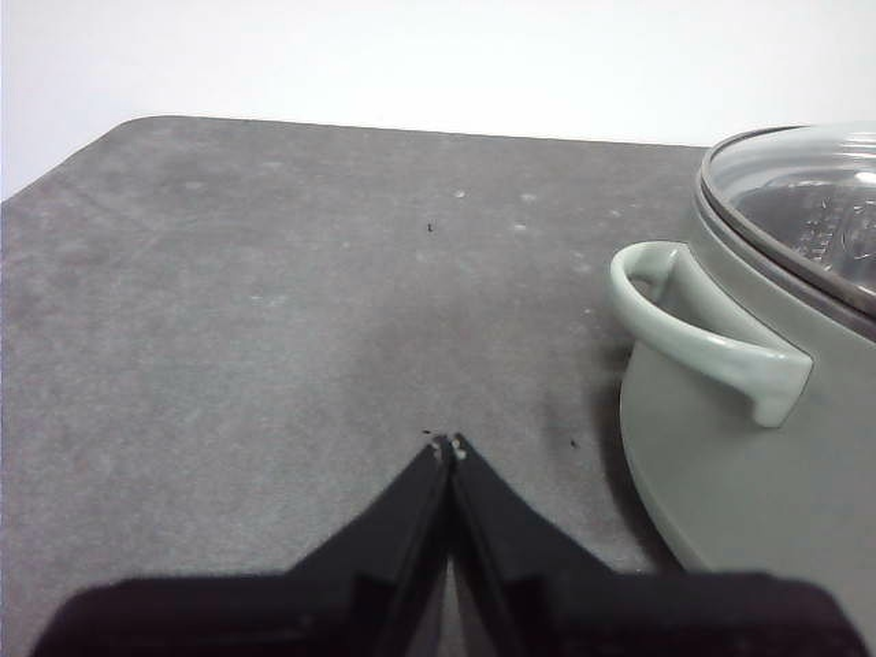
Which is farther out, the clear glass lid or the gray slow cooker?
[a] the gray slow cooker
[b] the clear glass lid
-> [b]
